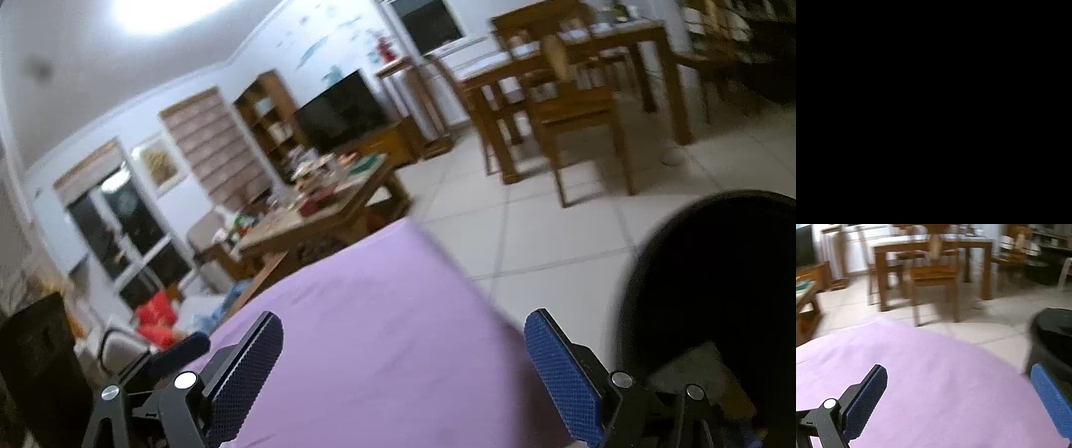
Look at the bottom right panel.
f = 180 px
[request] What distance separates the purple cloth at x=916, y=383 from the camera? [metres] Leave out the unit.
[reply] 0.26
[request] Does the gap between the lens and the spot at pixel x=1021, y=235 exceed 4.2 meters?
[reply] No.
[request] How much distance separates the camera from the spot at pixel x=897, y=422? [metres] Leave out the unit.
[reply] 0.21
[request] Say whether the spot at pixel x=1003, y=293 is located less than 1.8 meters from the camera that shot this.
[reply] No.
